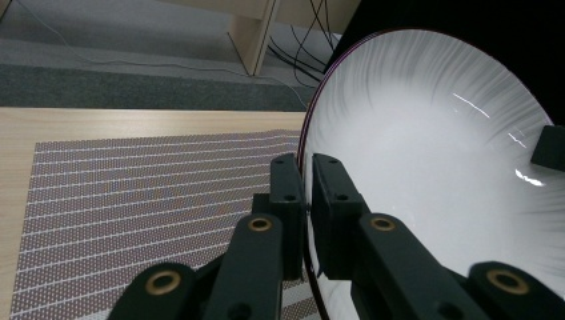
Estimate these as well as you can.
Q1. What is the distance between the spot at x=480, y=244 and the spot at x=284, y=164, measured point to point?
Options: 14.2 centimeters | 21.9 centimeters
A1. 14.2 centimeters

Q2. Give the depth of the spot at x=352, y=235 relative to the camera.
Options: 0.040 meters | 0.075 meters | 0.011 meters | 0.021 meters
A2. 0.075 meters

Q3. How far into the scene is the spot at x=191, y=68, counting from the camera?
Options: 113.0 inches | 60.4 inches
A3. 60.4 inches

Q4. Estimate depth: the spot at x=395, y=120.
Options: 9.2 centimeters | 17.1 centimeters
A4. 17.1 centimeters

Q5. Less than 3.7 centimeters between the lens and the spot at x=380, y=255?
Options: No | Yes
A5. No

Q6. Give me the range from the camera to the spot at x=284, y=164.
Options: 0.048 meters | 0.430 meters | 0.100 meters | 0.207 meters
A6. 0.100 meters

